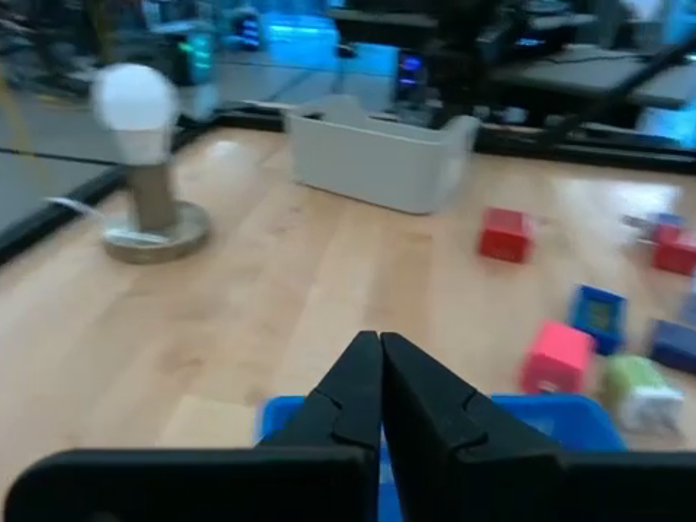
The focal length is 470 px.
* **point-to-point distance the surface at (340, 292)–the surface at (231, 187) (centimetres):** 24.2
* **the surface at (457, 283) z-depth (centimetres):** 40.6
* **true distance the surface at (535, 382) to the surface at (232, 402) (centimetres):** 18.5
